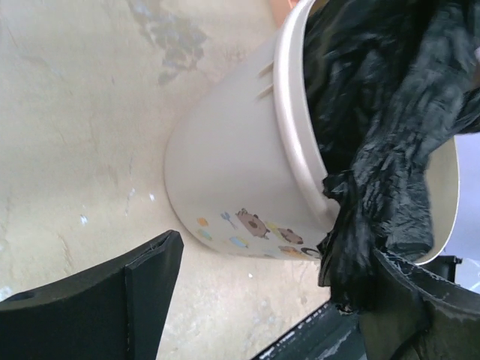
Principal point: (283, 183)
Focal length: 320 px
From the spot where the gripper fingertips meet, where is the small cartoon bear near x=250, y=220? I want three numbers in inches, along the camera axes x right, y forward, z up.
(-0.7, 4.5, -0.2)
